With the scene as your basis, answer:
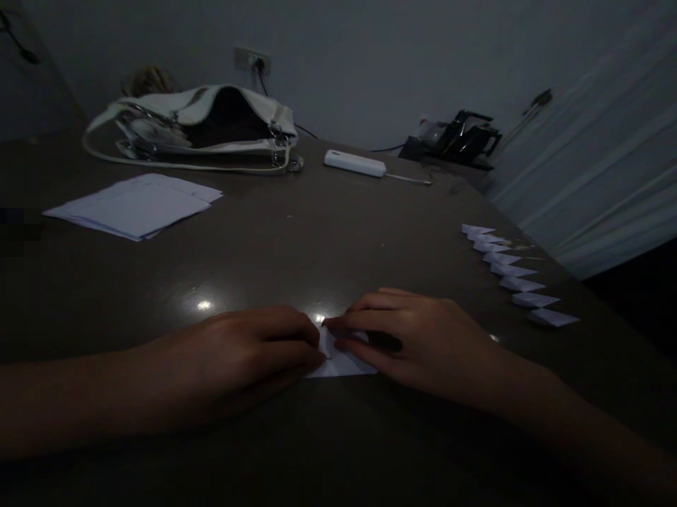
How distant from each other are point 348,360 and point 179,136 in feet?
1.541

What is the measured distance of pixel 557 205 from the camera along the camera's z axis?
100.9cm

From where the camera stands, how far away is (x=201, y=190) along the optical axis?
310 millimetres

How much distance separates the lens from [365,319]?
6.30 inches

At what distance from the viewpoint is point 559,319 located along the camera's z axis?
26.4 centimetres

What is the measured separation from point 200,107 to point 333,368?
1.823ft

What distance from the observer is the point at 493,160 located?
127.9cm

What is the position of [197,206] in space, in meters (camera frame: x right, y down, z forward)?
(-0.180, -0.079, 0.278)

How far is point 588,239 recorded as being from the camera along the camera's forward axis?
88.3 cm

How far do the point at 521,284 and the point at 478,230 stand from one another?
0.515ft

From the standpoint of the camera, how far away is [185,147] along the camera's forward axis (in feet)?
1.177

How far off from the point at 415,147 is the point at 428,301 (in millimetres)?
1369

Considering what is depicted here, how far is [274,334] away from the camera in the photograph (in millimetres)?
131

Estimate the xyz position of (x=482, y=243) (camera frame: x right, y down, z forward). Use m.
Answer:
(0.236, -0.022, 0.386)

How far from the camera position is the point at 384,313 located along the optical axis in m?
0.153

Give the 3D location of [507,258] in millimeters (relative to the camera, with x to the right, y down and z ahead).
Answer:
(261, 12, 365)
